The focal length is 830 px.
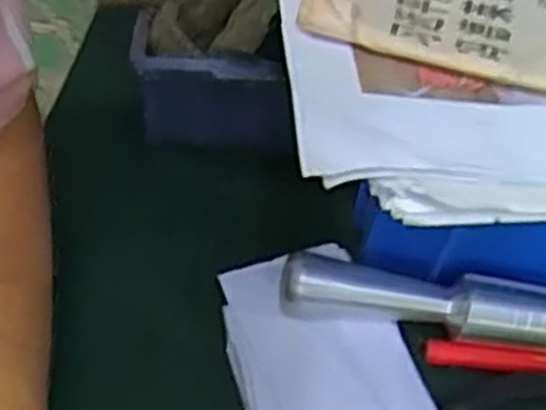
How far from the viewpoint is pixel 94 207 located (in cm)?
33.4

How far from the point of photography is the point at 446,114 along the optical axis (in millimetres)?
255

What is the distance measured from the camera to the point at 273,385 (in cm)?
28.3

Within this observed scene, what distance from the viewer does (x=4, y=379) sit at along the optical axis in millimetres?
217

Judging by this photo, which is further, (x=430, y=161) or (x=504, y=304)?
(x=504, y=304)

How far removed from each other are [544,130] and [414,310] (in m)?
0.08

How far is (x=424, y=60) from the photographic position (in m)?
0.27

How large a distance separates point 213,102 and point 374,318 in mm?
100

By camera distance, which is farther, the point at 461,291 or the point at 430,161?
the point at 461,291

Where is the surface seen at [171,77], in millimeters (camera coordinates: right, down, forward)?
(-39, -47, 315)

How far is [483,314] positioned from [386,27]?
10.3 centimetres

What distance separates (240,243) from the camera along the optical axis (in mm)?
323

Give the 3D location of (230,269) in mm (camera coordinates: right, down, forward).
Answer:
(-16, 25, 313)

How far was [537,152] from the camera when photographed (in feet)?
0.81

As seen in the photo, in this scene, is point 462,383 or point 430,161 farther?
point 462,383

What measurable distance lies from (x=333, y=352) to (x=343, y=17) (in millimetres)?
112

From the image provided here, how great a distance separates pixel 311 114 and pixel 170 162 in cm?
12.4

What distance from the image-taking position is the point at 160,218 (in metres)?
0.33

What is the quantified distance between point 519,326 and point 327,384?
0.227 ft

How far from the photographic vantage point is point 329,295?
29.5 cm

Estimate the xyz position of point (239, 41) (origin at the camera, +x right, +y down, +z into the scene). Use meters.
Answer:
(-0.013, -0.058, 0.308)
